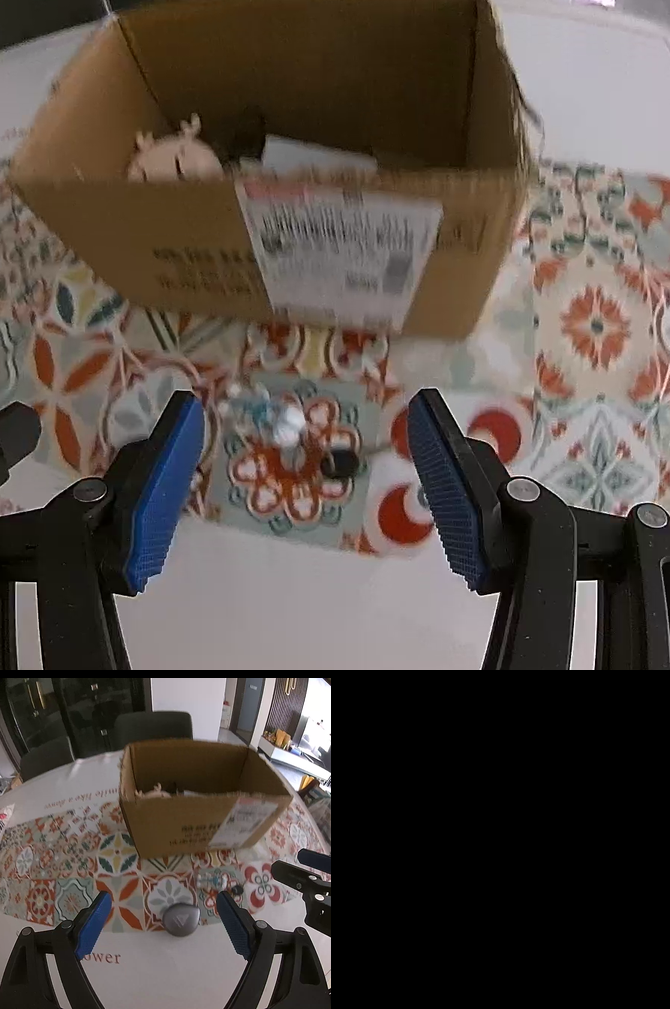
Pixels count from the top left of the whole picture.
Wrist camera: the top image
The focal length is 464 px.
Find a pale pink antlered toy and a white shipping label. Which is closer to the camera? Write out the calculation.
Pale pink antlered toy: at (178, 153), depth ≈ 27.8 cm
White shipping label: at (336, 247), depth ≈ 19.6 cm
Comparison: 19.6 < 27.8
Closer: white shipping label
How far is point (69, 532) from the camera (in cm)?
6.4
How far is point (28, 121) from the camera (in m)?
0.489
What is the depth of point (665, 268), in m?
0.264
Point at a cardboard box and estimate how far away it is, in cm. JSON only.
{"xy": [299, 216], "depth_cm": 18.1}
